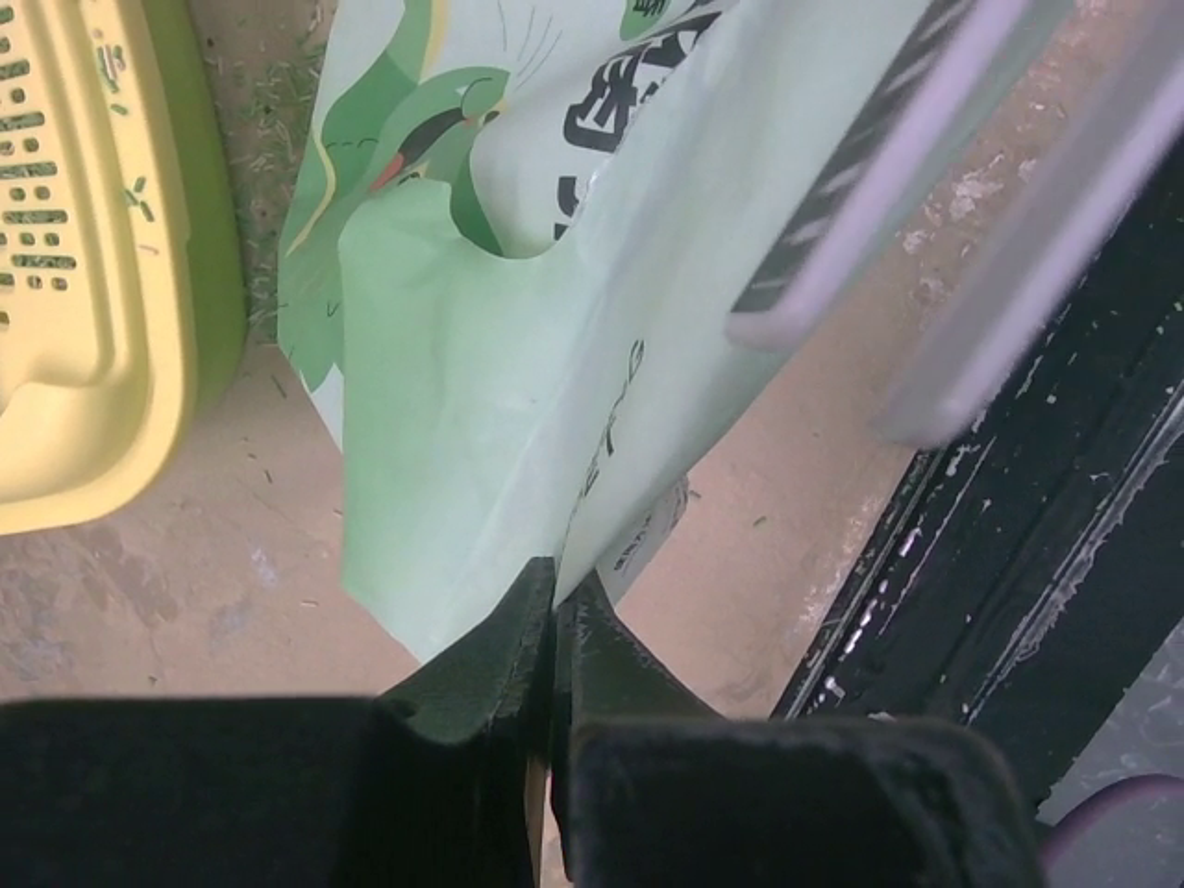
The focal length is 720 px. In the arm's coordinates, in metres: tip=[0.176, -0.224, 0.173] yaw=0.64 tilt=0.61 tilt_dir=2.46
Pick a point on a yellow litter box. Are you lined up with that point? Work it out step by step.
Yellow litter box: pixel (121, 276)
Where the gripper would land if lowered vertically: (640, 420)
Gap right in the picture ≈ -0.149 m
Gap up in the picture ≈ 0.057 m
Picture right, in the arm's axes = (cos(yaw), sin(yaw)) = (cos(0.64), sin(0.64)) = (0.802, 0.597)
Picture up, in the arm's axes = (-sin(yaw), cos(yaw)) = (-0.597, 0.802)
Move = gap right * picture right + gap up * picture up = -0.149 * (0.802, 0.597) + 0.057 * (-0.597, 0.802) = (-0.154, -0.043) m
Target = tip + move = (0.176, -0.224) + (-0.154, -0.043) = (0.022, -0.267) m
Length of the move = sqrt((-0.154)^2 + (-0.043)^2) = 0.160 m
Lined up (within 0.02 m)? 0.160 >= 0.02, so no
